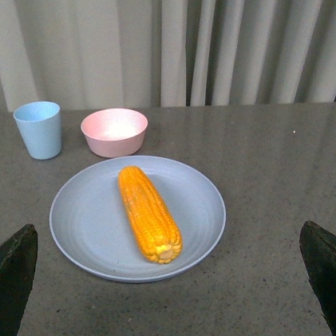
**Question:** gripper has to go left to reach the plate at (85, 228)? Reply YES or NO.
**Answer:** YES

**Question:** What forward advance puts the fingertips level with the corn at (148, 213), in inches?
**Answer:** 8.4 in

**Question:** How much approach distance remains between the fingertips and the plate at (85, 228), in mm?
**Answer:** 234 mm

